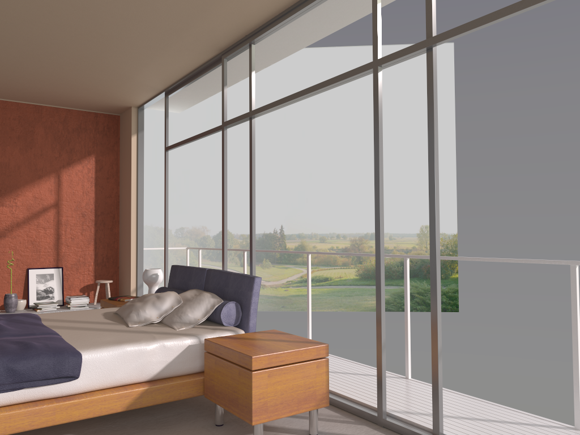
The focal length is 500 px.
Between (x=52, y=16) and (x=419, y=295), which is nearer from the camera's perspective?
(x=52, y=16)

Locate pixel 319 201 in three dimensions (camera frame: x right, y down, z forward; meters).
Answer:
(1.40, -0.75, 24.03)

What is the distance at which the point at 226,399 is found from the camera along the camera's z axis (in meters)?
3.08

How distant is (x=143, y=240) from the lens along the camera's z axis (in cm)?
735

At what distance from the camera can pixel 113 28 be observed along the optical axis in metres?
4.59

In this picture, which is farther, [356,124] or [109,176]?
[356,124]

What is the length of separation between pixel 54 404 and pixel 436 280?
2.32 metres

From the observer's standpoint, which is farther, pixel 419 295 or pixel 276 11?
pixel 419 295

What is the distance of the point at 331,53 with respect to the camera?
2424 cm

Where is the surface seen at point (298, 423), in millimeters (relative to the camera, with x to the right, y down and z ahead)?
(58, 1370, 3334)

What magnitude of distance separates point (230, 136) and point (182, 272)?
20.2 meters

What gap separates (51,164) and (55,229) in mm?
933

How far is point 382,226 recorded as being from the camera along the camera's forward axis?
3323mm

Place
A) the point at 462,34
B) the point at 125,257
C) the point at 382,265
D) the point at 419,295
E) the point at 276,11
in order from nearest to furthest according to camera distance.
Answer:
the point at 462,34
the point at 382,265
the point at 276,11
the point at 125,257
the point at 419,295

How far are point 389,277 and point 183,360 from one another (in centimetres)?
2105

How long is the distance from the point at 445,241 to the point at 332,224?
17.5 feet

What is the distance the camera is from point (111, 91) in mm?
6587

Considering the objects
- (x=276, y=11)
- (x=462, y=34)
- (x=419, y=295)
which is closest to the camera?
(x=462, y=34)

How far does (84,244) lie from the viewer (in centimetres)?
746

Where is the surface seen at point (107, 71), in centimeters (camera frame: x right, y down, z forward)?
(-209, -168, 578)

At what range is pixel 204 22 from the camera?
448cm

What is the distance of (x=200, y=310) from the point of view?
12.6 feet

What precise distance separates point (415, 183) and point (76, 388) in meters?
22.1
